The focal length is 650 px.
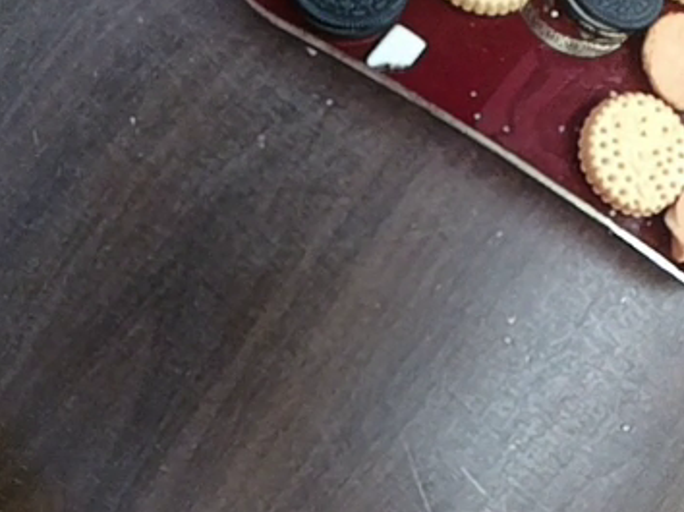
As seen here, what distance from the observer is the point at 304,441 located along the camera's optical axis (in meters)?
0.232

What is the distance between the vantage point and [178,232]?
233mm

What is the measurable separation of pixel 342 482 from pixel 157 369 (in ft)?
0.264

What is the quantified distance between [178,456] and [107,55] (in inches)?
6.10

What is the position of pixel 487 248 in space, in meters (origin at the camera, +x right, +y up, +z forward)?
(0.054, 0.003, 0.239)

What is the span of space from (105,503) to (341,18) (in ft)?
0.658

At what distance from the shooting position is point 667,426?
241 millimetres

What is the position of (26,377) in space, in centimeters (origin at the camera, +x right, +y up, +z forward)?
(-12.2, -4.4, 22.7)

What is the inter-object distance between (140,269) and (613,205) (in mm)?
179

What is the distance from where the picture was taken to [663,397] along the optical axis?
0.791ft

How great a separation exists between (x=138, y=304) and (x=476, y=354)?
127mm

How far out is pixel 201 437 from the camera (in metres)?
0.230

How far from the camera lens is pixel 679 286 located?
24.3 cm

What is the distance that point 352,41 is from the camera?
23.3 centimetres

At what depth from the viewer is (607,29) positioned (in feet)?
0.767

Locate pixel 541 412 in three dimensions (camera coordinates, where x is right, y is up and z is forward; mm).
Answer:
(77, -60, 238)

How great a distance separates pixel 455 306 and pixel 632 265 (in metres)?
0.076

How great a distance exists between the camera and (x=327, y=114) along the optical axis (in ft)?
0.779
